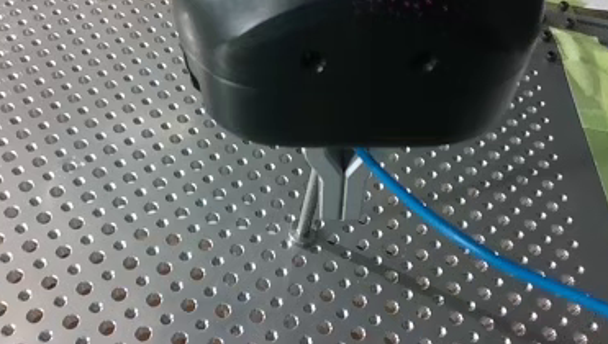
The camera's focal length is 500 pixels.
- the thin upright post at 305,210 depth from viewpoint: 0.30 m
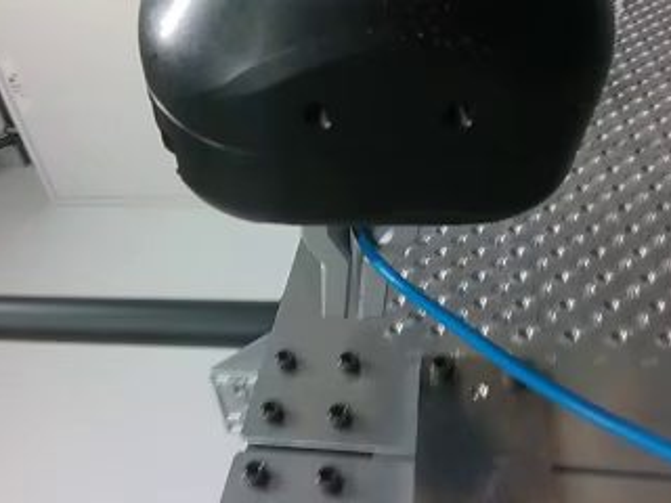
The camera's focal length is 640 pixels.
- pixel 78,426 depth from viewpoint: 1.13 m
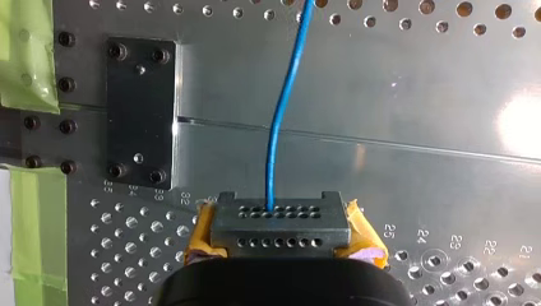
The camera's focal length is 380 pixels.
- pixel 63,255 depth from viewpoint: 0.30 m
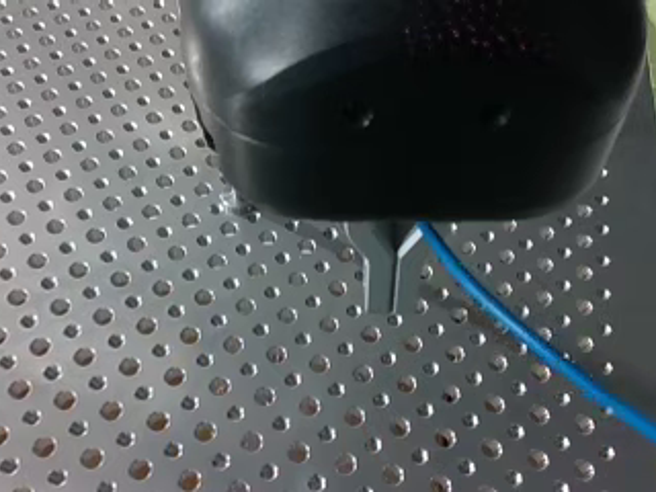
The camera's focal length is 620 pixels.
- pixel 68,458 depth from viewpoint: 0.25 m
